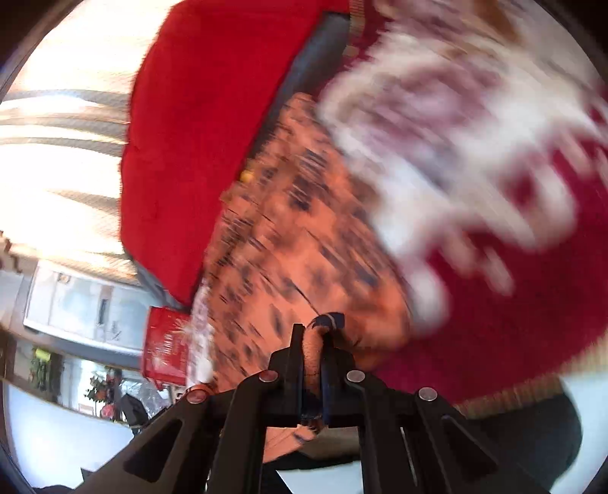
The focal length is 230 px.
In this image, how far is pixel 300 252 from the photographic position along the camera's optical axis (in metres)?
0.22

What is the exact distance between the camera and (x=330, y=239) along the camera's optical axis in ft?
0.61

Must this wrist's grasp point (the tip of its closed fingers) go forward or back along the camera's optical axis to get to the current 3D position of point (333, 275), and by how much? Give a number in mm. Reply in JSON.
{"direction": "forward", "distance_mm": 45}

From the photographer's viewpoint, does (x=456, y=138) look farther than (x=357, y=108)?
No

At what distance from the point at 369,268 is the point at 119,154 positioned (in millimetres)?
1128

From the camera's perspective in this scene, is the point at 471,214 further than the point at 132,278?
No

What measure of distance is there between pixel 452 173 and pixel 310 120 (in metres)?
0.22

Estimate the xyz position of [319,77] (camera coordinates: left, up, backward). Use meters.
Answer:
(-0.023, 0.346, -0.333)

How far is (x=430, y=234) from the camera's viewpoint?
121 millimetres

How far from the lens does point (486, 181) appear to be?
95 mm

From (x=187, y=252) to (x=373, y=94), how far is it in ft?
2.55

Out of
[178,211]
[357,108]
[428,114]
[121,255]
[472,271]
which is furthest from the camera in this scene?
[121,255]

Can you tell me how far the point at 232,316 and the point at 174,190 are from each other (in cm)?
50.5

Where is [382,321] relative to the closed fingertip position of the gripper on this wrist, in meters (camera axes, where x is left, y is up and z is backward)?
(-0.044, 0.003, -0.002)

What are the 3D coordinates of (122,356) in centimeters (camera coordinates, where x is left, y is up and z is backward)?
(129.2, -64.8, -116.3)

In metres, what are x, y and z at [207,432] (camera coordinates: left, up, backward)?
(0.030, -0.050, -0.052)

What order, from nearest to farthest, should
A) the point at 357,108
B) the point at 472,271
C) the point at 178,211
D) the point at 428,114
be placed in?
1. the point at 472,271
2. the point at 428,114
3. the point at 357,108
4. the point at 178,211

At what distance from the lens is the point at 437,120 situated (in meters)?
0.13

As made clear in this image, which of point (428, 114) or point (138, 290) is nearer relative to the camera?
point (428, 114)

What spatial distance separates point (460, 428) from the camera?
0.04 metres

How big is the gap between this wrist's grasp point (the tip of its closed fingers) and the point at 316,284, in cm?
6.3

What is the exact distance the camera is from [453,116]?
11.5 cm

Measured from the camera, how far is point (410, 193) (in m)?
0.14

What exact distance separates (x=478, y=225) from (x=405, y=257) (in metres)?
0.05

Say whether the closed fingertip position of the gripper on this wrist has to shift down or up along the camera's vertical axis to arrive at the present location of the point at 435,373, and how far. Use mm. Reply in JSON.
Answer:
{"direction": "down", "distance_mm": 24}

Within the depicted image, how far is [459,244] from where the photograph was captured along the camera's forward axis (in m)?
0.11

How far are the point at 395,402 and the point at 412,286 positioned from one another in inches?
3.02
